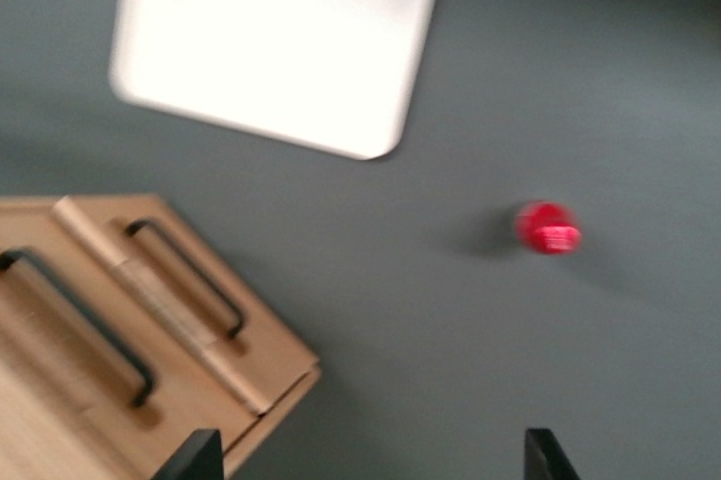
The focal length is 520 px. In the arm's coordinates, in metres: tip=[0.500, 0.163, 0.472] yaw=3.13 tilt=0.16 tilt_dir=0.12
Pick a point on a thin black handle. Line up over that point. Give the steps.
Thin black handle: at (8, 258)
Where the gripper would land: (458, 245)
Gap right in the picture ≈ -0.349 m
Gap up in the picture ≈ 0.024 m (measured in the arm's xy plane; from this camera angle, the point appears below the landing spot)
Picture right, in the arm's axes = (cos(yaw), sin(yaw)) = (cos(3.13), sin(3.13)) = (-1.000, 0.012)
Picture up, in the arm's axes = (-sin(yaw), cos(yaw)) = (-0.012, -1.000)
Move = gap right × picture right + gap up × picture up = -0.349 × (-1.000, 0.012) + 0.024 × (-0.012, -1.000) = (0.349, -0.028) m
Target = tip + move = (0.500, 0.163) + (0.349, -0.028) = (0.849, 0.135) m
Distance to move = √(0.349² + (-0.028)²) = 0.350 m
Already lined up (within 0.02 m)? 0.350 ≥ 0.02, so no
